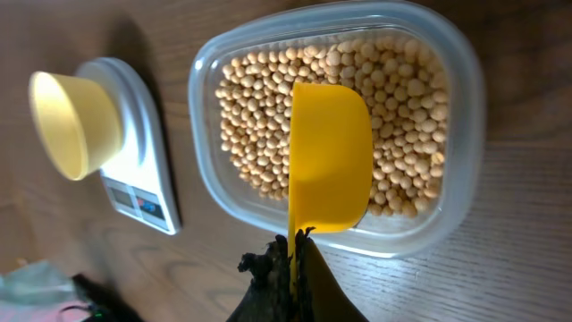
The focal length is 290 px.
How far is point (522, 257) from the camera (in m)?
0.169
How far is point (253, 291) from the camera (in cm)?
6.8
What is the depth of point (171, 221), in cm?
36.3
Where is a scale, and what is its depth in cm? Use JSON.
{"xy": [136, 179], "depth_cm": 37.0}
